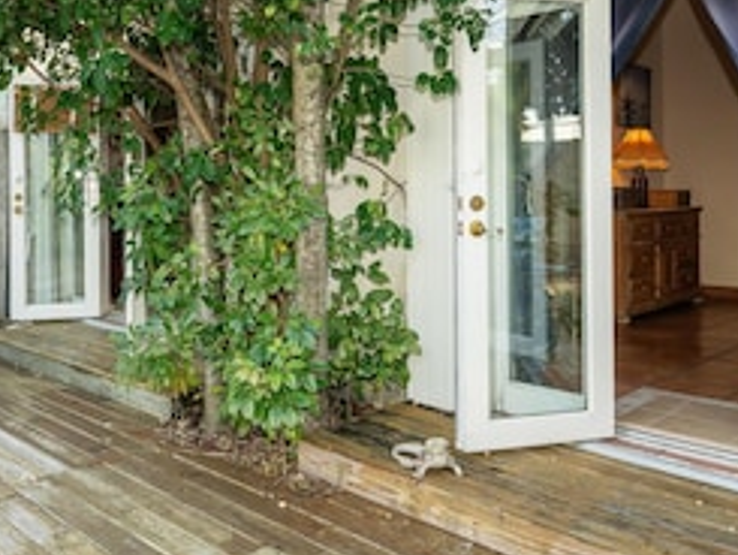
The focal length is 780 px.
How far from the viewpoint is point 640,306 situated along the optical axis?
6.72m

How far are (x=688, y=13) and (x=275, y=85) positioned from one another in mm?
5149

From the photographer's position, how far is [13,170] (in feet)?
18.7

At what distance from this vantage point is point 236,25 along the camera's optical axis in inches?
134

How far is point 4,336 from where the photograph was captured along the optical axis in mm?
5396

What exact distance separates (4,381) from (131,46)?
2541mm

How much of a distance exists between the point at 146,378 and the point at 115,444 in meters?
0.33

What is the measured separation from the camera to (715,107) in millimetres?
7723

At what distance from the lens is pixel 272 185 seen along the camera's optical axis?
10.3 ft

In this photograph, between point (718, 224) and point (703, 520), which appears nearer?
point (703, 520)

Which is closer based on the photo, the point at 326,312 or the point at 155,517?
the point at 155,517

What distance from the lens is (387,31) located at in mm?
3243

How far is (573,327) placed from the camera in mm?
3575

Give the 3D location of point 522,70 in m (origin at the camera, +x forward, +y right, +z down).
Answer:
(3.42, 0.63, -0.90)

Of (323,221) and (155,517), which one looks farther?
(323,221)

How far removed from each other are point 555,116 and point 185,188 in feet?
5.49

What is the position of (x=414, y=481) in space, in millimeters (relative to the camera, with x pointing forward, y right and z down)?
(3097, 133, 734)

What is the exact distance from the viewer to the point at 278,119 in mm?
3412

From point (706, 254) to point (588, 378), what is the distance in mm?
4938

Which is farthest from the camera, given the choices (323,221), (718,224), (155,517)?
(718,224)

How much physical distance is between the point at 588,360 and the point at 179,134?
205cm

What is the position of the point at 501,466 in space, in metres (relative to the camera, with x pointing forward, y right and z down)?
(3.31, 0.48, 0.71)

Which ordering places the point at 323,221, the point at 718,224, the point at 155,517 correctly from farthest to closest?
the point at 718,224 > the point at 323,221 > the point at 155,517
